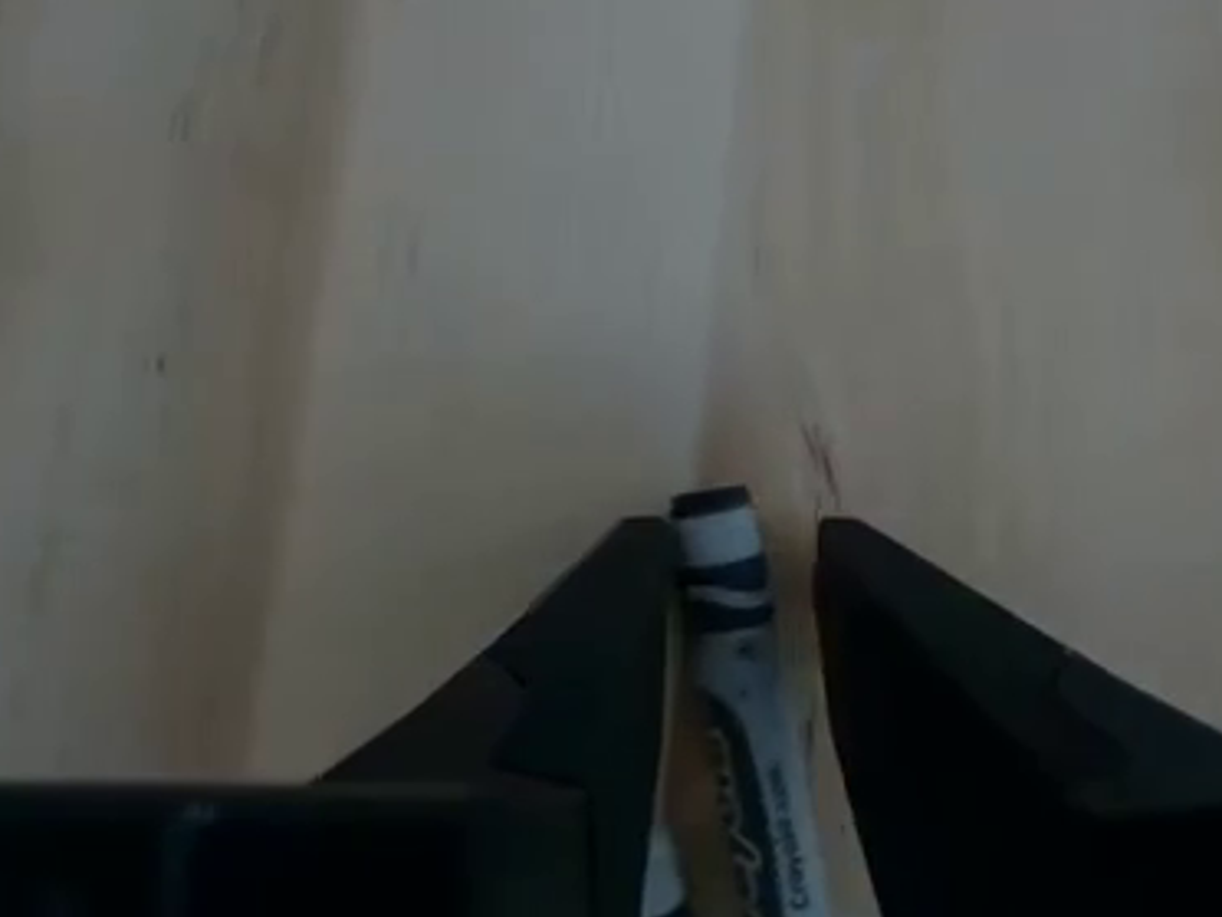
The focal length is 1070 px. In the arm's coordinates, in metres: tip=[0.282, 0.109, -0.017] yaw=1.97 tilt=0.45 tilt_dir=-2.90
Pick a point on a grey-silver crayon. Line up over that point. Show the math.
Grey-silver crayon: at (727, 635)
Going straight down, the gripper lands at: (747, 552)
Gap right in the image ≈ -0.005 m
Gap up in the image ≈ -0.006 m
Image right, in the arm's axes = (cos(yaw), sin(yaw)) = (cos(1.97), sin(1.97)) = (-0.389, 0.921)
Image up, in the arm's axes = (-sin(yaw), cos(yaw)) = (-0.921, -0.389)
Move = gap right × image right + gap up × image up = -0.005 × (-0.389, 0.921) + (-0.006) × (-0.921, -0.389) = (0.007, -0.002) m
New position = tip + move = (0.282, 0.109) + (0.007, -0.002) = (0.289, 0.107) m
Length of the move = √(0.007² + (-0.002)²) = 0.007 m
Lined up to begin with (within 0.02 m)? 0.007 < 0.02, so yes
